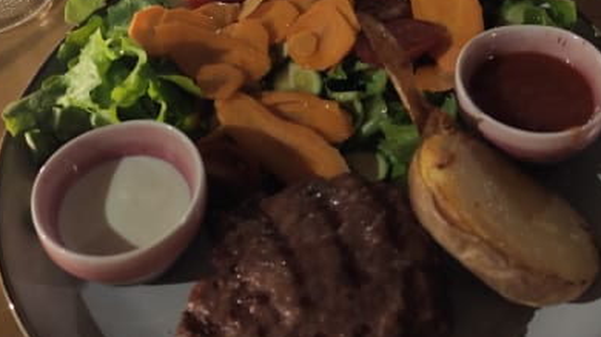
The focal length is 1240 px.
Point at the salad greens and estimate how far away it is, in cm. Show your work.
Pixel: (174, 97)
Edges: (3, 111), (567, 0)
Size in the image = sqrt((567 - 3)**2 + (111 - 0)**2) = 575 px
Physical size ~ 24.8 cm
Depth = focal length * physical size / size in the image = 1240 * 24.8 / 575 = 53.5 cm
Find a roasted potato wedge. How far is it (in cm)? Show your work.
Pixel: (500, 219)
Edges: (419, 146), (583, 291)
Size in the image = sqrt((583 - 419)**2 + (291 - 146)**2) = 219 px
Physical size ~ 8.3 cm
Depth = focal length * physical size / size in the image = 1240 * 8.3 / 219 = 47.0 cm
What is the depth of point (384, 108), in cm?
53.0
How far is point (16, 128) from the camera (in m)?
0.52
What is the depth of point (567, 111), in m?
0.51
